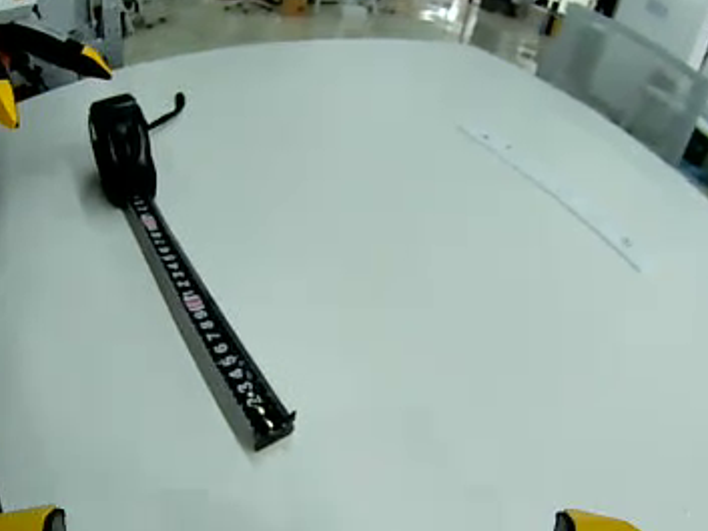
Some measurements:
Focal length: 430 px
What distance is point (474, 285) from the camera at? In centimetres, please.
32.4 cm
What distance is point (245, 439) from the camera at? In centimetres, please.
20.7 cm
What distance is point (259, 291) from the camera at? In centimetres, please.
28.2 cm
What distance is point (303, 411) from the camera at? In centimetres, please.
22.6 cm
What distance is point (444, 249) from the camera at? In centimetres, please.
34.8 cm
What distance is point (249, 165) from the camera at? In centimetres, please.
38.7 cm
